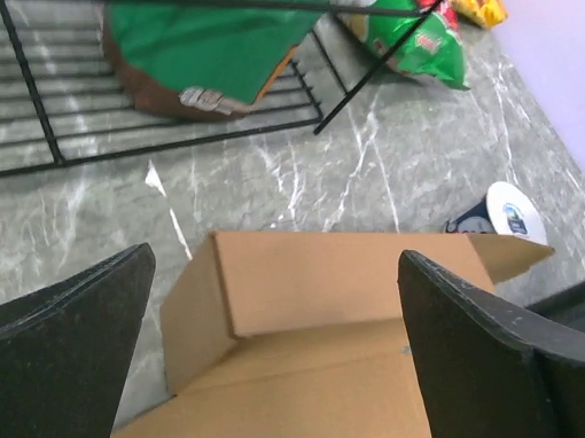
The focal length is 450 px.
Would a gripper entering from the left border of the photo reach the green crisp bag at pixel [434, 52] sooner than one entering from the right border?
no

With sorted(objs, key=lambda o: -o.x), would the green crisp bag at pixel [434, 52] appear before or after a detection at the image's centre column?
before

